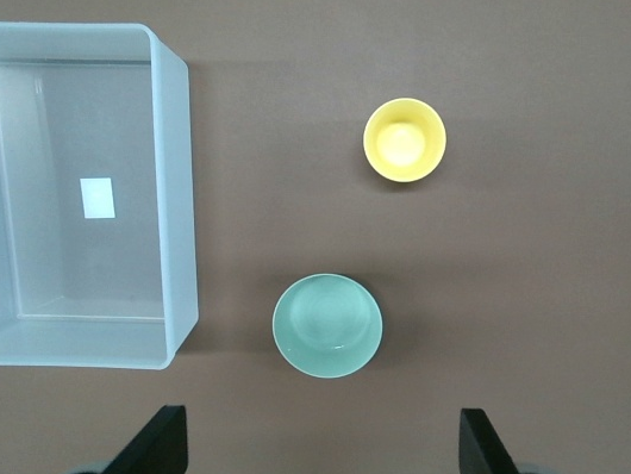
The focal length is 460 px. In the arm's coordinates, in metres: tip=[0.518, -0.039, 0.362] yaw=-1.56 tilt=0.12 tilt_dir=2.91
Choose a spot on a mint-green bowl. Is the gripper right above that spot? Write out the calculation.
Mint-green bowl: at (325, 322)
Going straight down, the gripper lands at: (354, 230)
Gap right in the image ≈ -0.037 m
Gap up in the image ≈ -0.111 m
Image right, in the arm's axes = (cos(yaw), sin(yaw)) = (cos(-1.56), sin(-1.56)) = (0.011, -1.000)
Image up, in the arm's axes = (-sin(yaw), cos(yaw)) = (1.000, 0.011)
Move = gap right * image right + gap up * image up = -0.037 * (0.011, -1.000) + (-0.111) * (1.000, 0.011) = (-0.111, 0.036) m
Target = tip + move = (0.518, -0.039) + (-0.111, 0.036) = (0.407, -0.003) m
Distance to move = sqrt((-0.111)^2 + 0.036^2) = 0.117 m
Lined up (within 0.02 m)? 0.117 >= 0.02, so no
